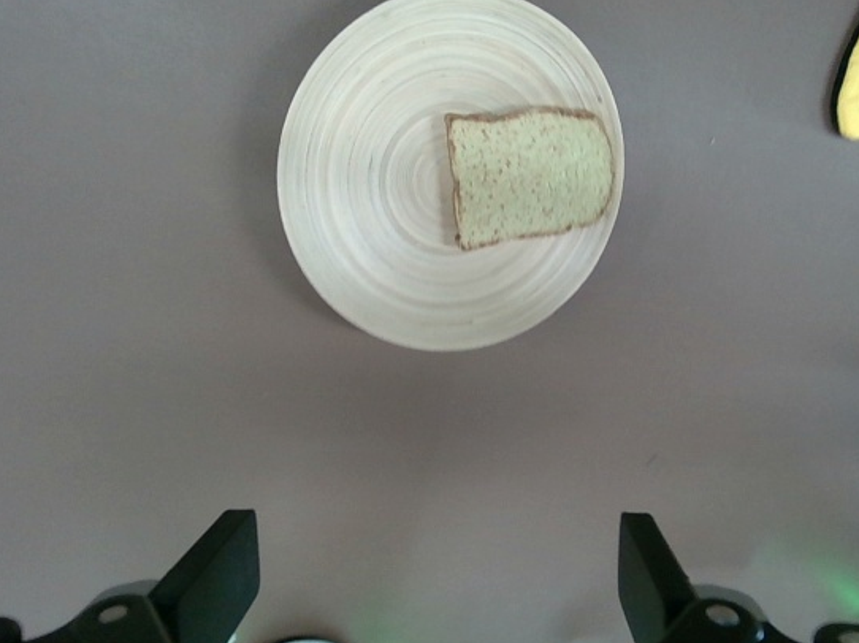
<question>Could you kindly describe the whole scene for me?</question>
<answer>A round, whitish plate with a pattern of circular rings sits on a grey surface, with a slice of bread towards its right side. Two black gripper fingers reach in from the bottom corners, and part of a yellow object with a black edge is visible at the upper right. There is also a faint green glow near the lower right corner.</answer>
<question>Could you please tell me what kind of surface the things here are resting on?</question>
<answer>They are resting on a plain, smooth grey surface.</answer>
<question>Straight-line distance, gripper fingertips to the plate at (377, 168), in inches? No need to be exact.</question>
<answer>16 in.</answer>
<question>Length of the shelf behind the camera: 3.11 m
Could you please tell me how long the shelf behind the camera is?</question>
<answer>The shelf behind the camera is 3.11 m long.</answer>
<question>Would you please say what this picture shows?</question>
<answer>The picture shows a slice of bread on a round, whitish plate, seen from above with dark gripper fingers at the bottom edge.</answer>
